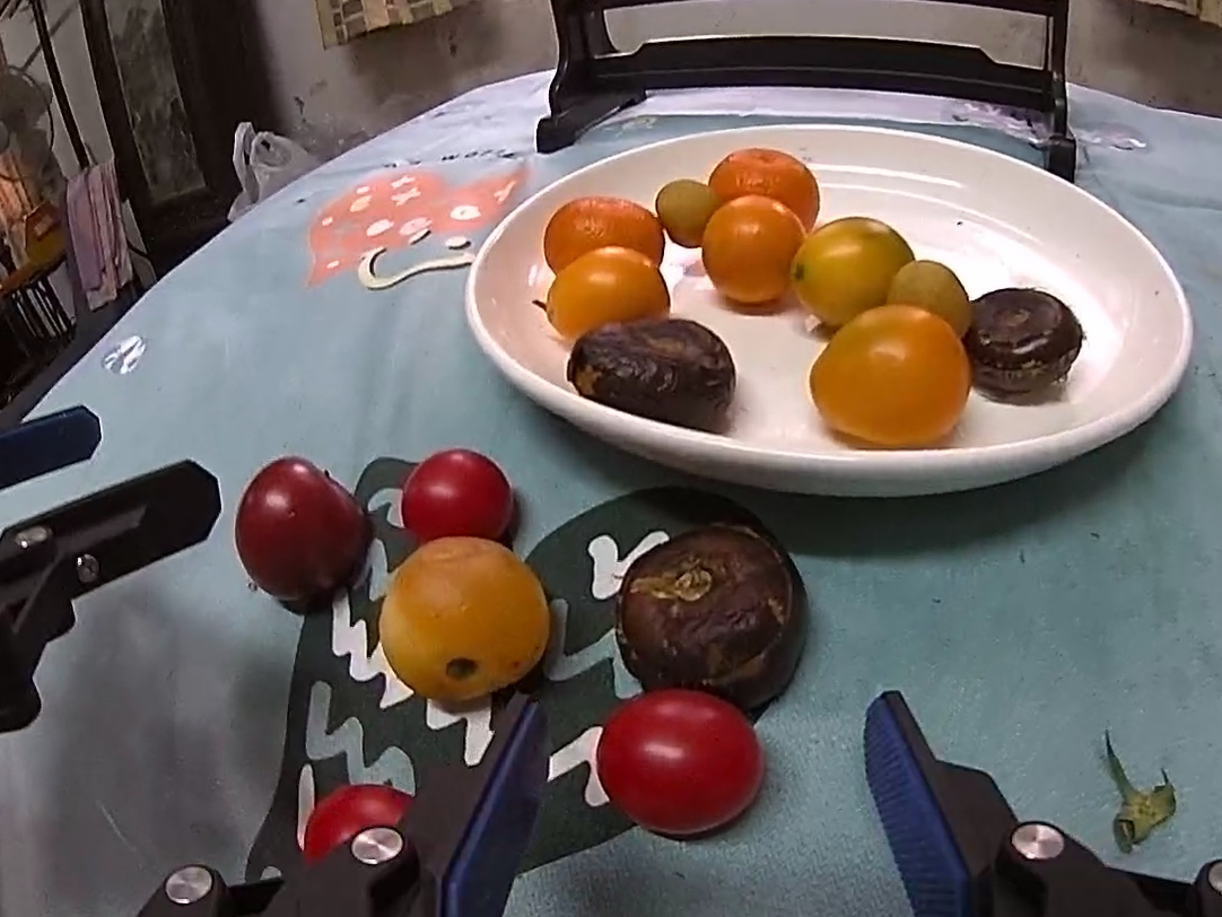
What's the camera depth reading for the red tomato?
A) 7.5 in
B) 2.9 in
C) 4.7 in
Answer: C) 4.7 in
Grasp planning: width of the red tomato?
A) 0.4 in
B) 1.2 in
C) 0.7 in
D) 2.2 in
Answer: B) 1.2 in
Work out how far the plate is from the camera's viewpoint.
A) 6.3 in
B) 3.1 in
C) 12.6 in
Answer: A) 6.3 in
